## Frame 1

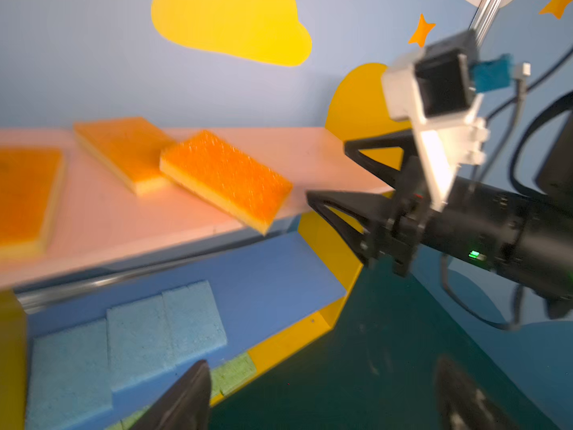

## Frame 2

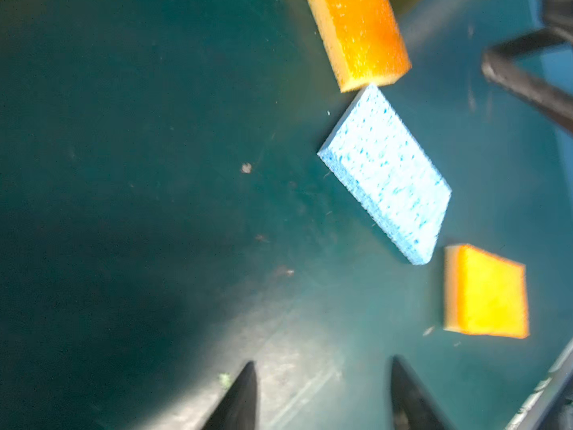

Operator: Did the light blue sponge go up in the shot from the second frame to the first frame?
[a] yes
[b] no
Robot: [b]
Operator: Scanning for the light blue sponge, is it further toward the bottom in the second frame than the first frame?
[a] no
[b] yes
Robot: [a]
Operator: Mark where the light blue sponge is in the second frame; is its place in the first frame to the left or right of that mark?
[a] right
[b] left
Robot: [b]
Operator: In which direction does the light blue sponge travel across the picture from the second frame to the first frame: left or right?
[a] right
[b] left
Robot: [b]
